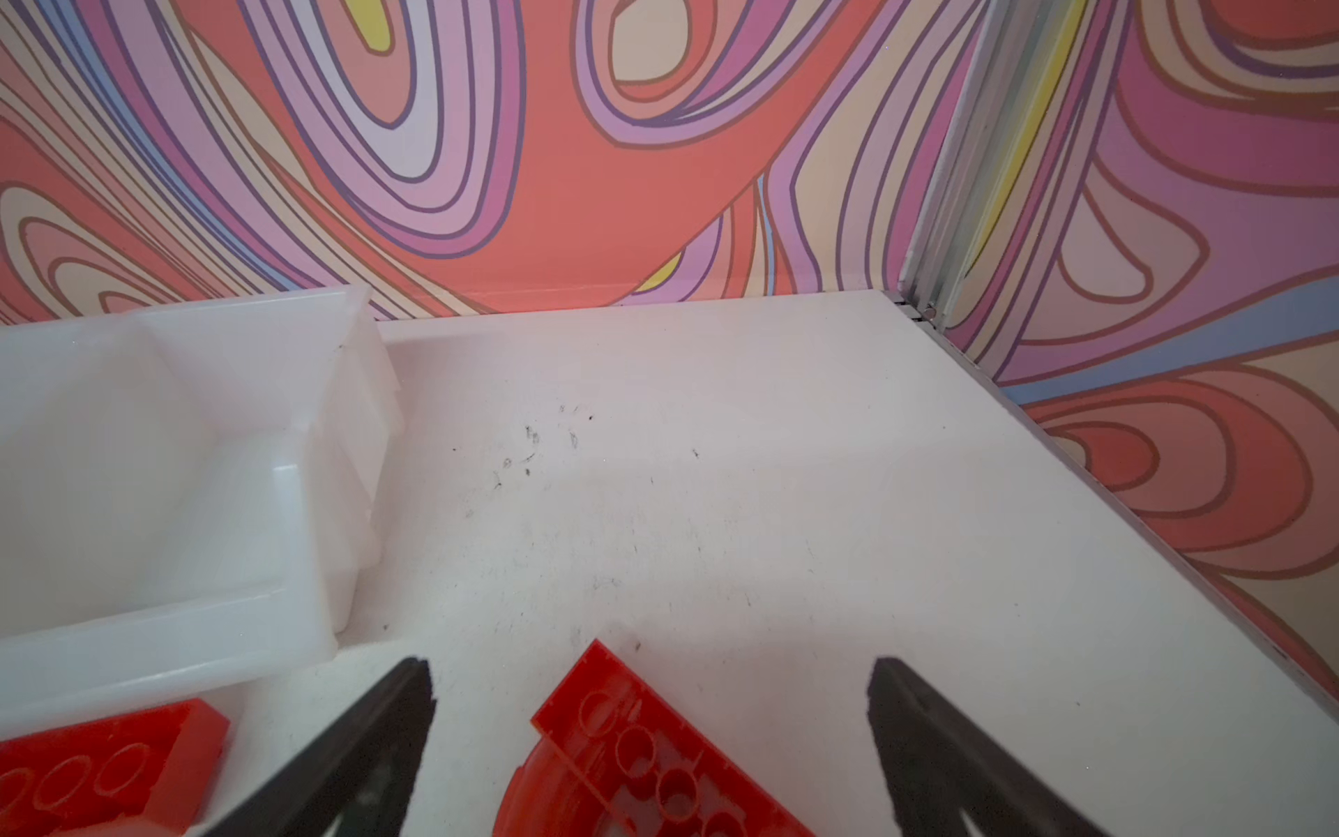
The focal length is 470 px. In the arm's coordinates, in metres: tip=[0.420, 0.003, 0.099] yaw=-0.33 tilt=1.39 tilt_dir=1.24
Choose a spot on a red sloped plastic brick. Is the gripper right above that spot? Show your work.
Red sloped plastic brick: pixel (114, 777)
Spot straight below the gripper: (643, 807)
Offset right in the picture ≈ -0.165 m
Offset up in the picture ≈ 0.009 m
Picture right, in the arm's axes = (cos(yaw), sin(yaw)) = (cos(-0.33), sin(-0.33)) = (0.946, -0.324)
Picture up, in the arm's axes = (-sin(yaw), cos(yaw)) = (0.324, 0.946)
Move = offset right × picture right + offset up × picture up = -0.165 × (0.946, -0.324) + 0.009 × (0.324, 0.946) = (-0.153, 0.062) m
New position = tip + move = (0.420, 0.003) + (-0.153, 0.062) = (0.267, 0.065) m
Length of the move = √((-0.153)² + 0.062²) = 0.165 m
Lined up (within 0.02 m)? 0.165 ≥ 0.02, so no
